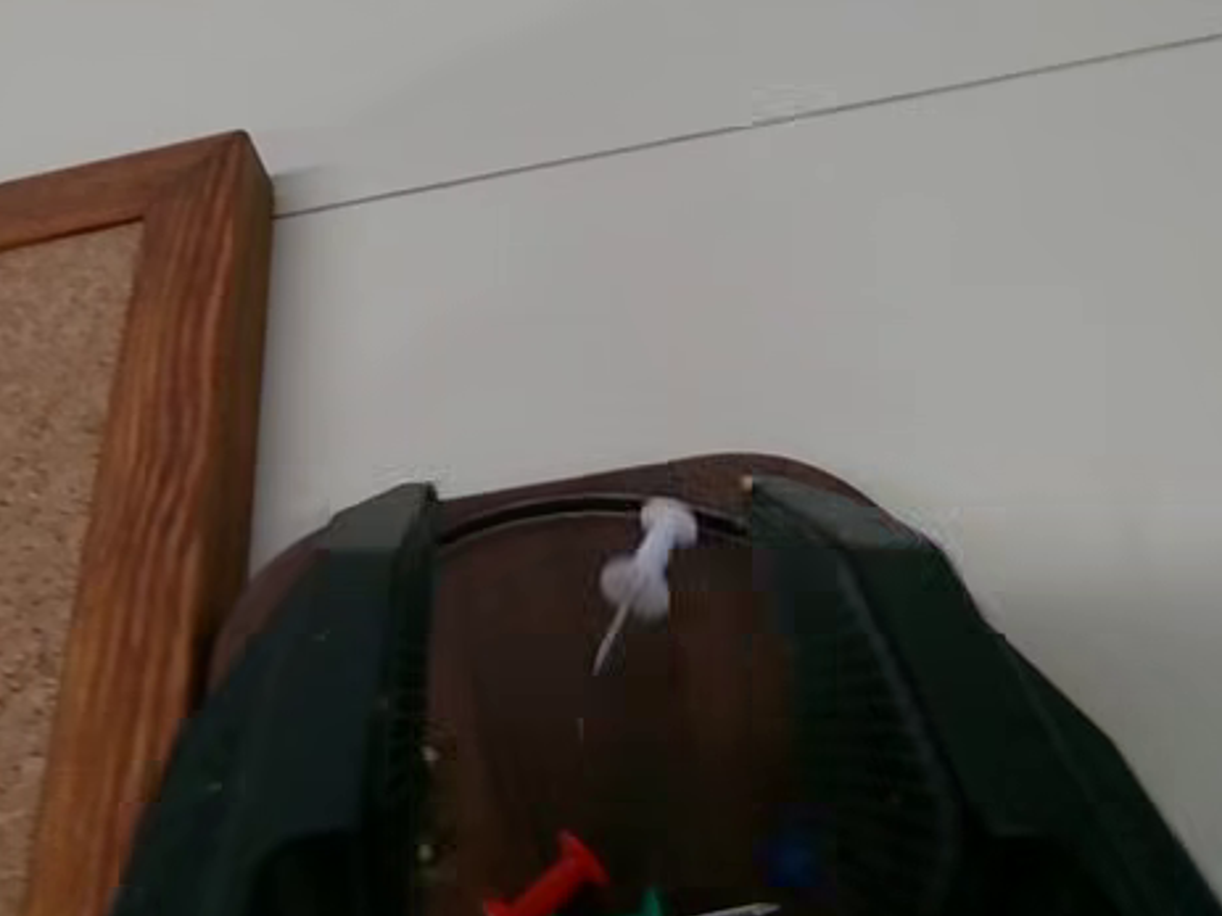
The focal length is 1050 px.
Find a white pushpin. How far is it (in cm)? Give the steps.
Location: (645, 560)
Endpoints: (607, 659), (671, 500)
Size in pixels = √((671 − 607)² + (659 − 500)²) = 171 px
Actual size ≈ 2.2 cm
Distance = focal length × actual size ÷ size in pixels = 1050 × 2.2 ÷ 171 = 13.5 cm
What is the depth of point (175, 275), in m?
0.180
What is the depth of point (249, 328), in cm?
17.7
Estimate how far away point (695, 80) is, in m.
0.196
